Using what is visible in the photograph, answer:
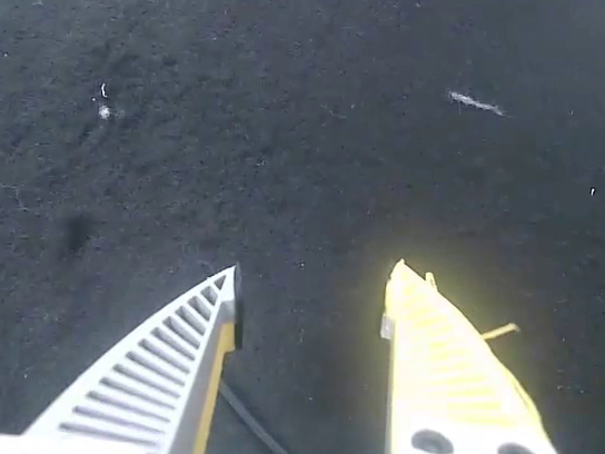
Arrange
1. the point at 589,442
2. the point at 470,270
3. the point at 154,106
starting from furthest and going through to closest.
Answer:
the point at 154,106 → the point at 470,270 → the point at 589,442

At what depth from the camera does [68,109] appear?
9.61 inches

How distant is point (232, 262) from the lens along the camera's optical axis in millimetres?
214

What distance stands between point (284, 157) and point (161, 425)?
7.12 inches

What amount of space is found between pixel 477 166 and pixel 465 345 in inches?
7.32

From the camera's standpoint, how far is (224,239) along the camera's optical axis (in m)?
0.219

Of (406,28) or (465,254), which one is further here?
(406,28)

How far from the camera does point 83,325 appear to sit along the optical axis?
0.626ft

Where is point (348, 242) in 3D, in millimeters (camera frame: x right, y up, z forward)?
(21, -7, 228)

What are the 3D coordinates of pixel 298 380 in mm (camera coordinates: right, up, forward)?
(-2, -57, 193)

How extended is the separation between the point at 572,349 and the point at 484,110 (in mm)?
138

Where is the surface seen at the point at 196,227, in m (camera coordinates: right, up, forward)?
(-0.047, 0.000, 0.220)

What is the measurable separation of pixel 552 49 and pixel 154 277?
29.0 cm

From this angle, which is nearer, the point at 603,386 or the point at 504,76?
the point at 603,386

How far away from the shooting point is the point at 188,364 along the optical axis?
95mm

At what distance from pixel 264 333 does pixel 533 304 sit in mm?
119

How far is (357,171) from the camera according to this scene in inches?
9.88

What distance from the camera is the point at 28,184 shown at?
0.219m

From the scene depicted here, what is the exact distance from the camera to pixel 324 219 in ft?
0.764

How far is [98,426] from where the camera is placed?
8.0 centimetres

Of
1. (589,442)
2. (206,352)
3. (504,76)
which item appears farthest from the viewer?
(504,76)

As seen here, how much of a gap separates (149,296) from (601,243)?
212 millimetres
